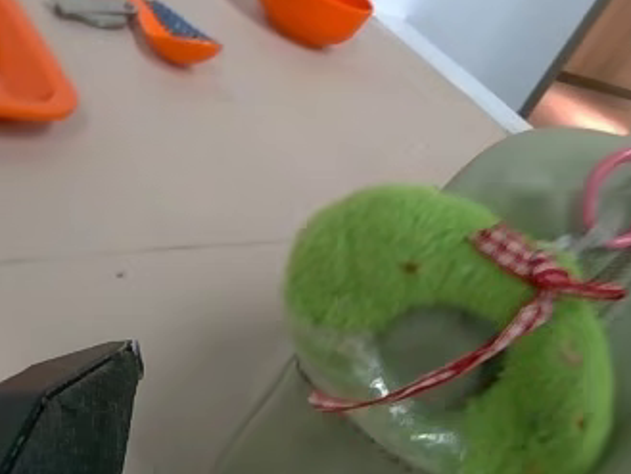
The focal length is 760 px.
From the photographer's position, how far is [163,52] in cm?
49.5

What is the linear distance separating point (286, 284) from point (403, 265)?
2.8 cm

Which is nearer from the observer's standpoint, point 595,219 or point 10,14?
point 595,219

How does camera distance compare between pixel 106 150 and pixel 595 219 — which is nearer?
pixel 595 219

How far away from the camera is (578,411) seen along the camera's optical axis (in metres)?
0.154

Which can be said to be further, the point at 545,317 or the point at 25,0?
the point at 25,0

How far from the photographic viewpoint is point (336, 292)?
0.541ft

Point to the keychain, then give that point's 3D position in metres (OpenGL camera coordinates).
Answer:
[451,338], at (0.030, -0.022, -0.163)

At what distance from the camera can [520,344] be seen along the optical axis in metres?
0.159

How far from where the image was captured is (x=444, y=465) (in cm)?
16.8

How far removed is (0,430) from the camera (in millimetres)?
70

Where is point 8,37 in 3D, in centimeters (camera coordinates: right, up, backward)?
(-15.4, 10.0, -39.6)

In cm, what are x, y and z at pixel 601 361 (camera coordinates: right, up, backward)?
(6.0, -2.6, -15.6)

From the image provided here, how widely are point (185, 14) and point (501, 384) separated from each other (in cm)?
49.4

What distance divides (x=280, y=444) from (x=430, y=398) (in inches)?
2.28

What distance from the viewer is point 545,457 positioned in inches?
6.20

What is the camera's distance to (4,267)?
0.278m
